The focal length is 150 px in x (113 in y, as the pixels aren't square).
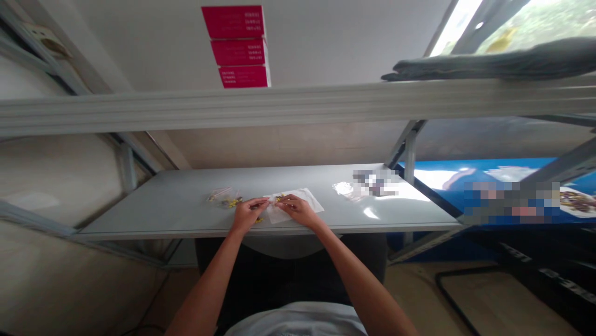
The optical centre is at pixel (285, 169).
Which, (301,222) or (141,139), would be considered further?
(141,139)

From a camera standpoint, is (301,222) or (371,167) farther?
(371,167)

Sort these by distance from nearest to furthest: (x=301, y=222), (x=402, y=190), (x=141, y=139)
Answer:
(x=301, y=222) → (x=402, y=190) → (x=141, y=139)

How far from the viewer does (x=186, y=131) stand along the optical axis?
0.796 meters

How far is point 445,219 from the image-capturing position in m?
0.431

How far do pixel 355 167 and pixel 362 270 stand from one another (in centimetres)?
48.6

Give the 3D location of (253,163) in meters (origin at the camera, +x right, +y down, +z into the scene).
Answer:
(-0.218, -0.051, 1.028)

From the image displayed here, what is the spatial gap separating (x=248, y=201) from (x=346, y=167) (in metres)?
0.466

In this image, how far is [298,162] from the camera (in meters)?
1.084

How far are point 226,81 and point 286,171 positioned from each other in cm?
46.1

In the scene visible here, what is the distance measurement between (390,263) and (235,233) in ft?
2.758

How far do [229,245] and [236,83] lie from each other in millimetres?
507

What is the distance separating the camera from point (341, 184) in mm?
576

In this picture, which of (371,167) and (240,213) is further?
(371,167)

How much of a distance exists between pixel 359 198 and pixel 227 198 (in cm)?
45.5

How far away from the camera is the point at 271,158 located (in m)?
1.017

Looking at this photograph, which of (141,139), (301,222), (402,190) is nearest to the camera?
(301,222)

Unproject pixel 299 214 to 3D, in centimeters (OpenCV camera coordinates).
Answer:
(3.9, 16.4, 39.9)

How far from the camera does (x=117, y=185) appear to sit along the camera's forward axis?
62.9 centimetres

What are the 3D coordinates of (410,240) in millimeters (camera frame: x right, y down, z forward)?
(525, 394, 618)

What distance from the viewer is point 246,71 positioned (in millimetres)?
331

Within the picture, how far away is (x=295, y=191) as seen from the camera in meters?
0.561

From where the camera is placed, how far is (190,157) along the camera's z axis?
905 millimetres
